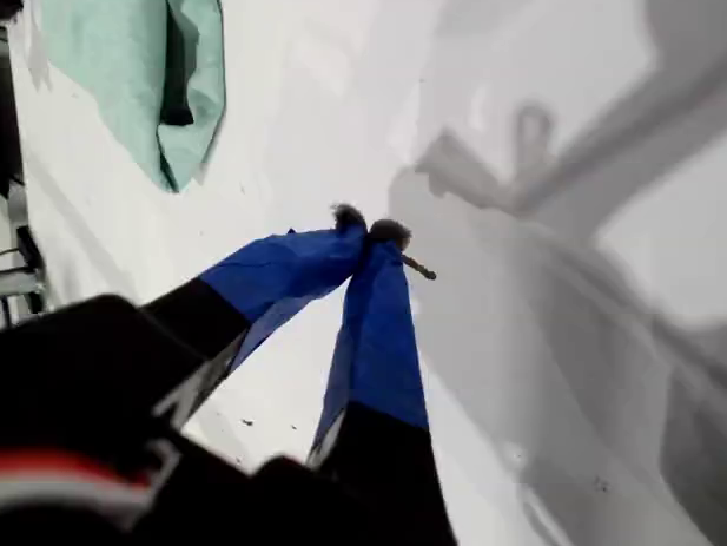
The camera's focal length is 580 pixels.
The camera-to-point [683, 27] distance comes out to 4.5 inches.
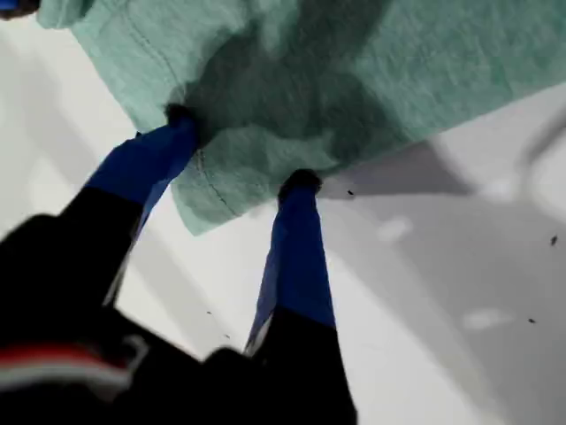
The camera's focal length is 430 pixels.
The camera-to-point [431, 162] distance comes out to 4.3 inches.
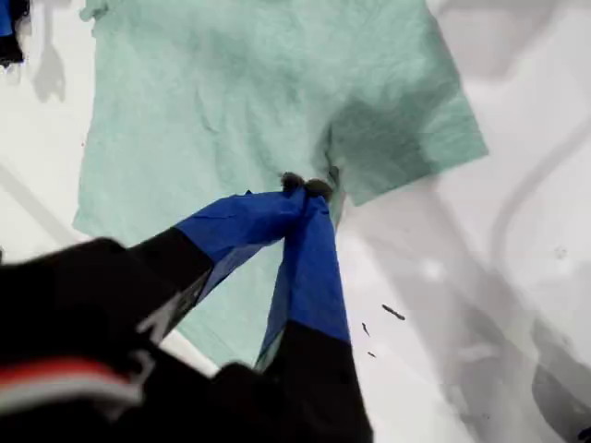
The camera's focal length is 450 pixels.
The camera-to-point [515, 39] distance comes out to 8.8 inches.
